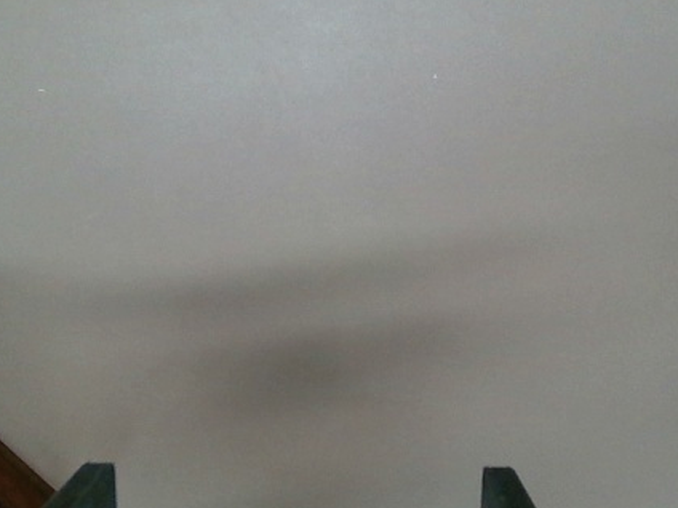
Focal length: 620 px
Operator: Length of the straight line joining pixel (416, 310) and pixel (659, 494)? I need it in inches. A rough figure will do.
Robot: 13 inches
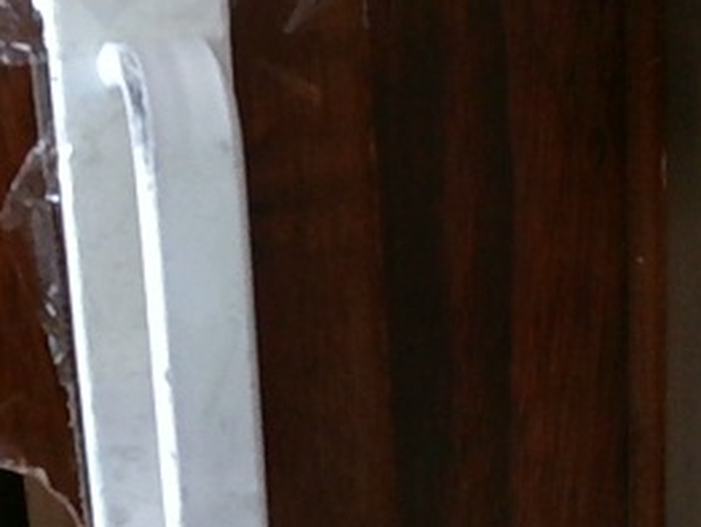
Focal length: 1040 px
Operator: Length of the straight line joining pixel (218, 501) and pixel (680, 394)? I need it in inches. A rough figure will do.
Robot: 7 inches
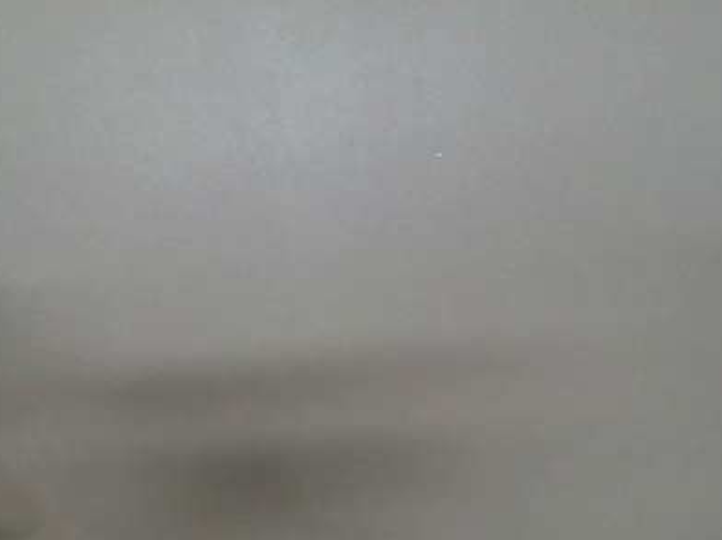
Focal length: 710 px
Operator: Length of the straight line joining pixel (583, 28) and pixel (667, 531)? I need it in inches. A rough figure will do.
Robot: 16 inches
